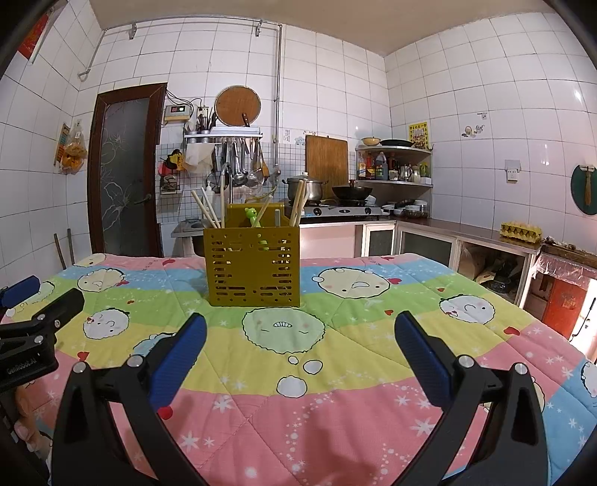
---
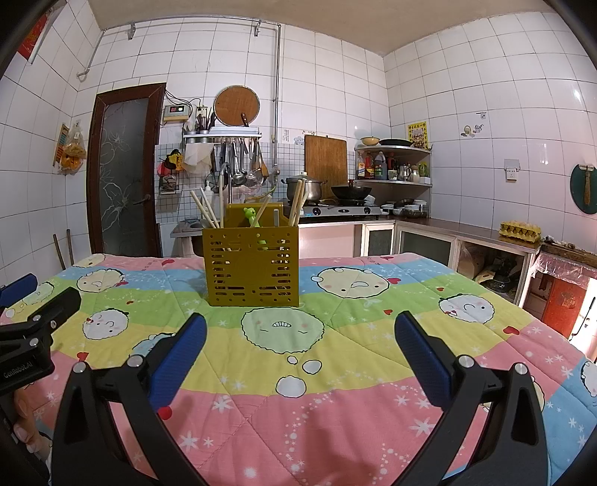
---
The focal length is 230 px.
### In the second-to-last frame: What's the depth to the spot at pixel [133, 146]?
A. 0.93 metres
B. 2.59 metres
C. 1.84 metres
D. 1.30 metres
D.

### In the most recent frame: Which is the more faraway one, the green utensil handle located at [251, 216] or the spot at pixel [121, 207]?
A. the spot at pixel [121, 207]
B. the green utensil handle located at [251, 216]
A.

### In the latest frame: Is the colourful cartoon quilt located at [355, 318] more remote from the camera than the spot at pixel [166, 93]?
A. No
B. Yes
A.

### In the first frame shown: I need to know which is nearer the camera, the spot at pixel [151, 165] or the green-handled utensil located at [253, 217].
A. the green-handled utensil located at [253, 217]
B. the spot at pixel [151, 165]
A.

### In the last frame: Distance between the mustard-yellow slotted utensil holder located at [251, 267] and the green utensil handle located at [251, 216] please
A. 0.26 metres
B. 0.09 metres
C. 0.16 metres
B.

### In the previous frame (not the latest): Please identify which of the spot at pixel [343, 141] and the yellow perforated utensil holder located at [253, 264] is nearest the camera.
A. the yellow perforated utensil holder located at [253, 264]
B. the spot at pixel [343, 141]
A.

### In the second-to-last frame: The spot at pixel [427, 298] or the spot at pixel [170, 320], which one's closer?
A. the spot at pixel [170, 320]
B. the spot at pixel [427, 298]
A.

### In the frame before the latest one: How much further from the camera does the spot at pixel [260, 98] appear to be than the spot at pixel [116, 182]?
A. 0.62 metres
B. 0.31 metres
B.

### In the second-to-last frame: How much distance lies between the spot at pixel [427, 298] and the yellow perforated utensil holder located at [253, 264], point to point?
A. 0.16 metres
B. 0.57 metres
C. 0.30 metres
C.

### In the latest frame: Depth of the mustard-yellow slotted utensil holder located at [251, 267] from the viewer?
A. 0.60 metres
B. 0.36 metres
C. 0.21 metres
B.

